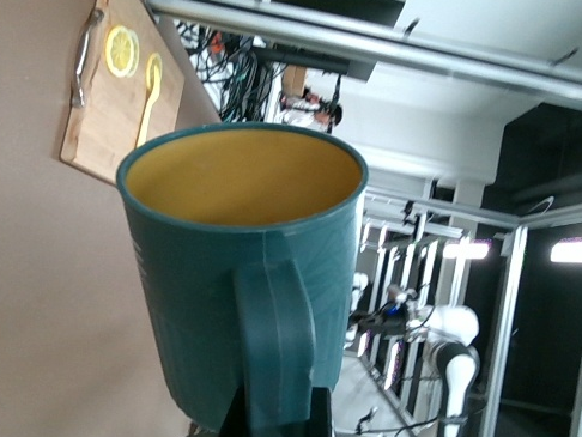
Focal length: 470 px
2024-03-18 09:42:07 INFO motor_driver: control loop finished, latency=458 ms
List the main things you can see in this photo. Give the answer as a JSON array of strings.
["mug", "cutting board", "lemon slices", "yellow spoon", "cables", "metal frame", "robot arm", "lights"]

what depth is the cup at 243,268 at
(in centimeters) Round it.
12 centimetres.

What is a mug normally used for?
It is used for drinking hot drinks such as coffee or tea.

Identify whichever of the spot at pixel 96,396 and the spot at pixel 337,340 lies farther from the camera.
The spot at pixel 96,396.

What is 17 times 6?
102

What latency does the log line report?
458 ms

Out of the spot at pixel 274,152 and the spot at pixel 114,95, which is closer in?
The spot at pixel 274,152.

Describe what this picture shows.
A teal mug with a yellow inside is held up close to the camera in a robotics lab, with a wooden board, metal frames, cables and a robot arm behind it.

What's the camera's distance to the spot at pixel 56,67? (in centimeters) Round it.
50 centimetres.

